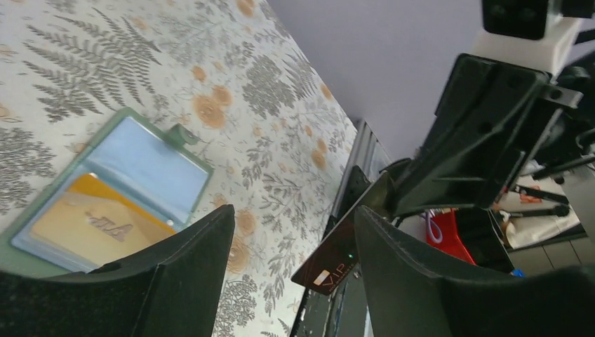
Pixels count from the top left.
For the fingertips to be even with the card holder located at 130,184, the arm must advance 7.0 cm.
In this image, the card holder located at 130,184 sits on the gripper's left.
